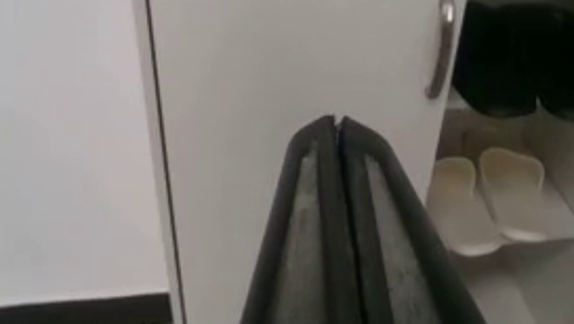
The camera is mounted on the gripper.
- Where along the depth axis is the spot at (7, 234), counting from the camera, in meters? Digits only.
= 1.028
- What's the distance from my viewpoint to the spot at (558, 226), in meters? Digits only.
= 0.882
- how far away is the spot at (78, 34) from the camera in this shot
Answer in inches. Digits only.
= 33.6
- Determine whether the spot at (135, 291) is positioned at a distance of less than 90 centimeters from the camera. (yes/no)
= No.
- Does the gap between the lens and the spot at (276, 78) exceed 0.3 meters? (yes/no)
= Yes.
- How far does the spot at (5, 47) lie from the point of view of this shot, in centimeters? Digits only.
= 84.7
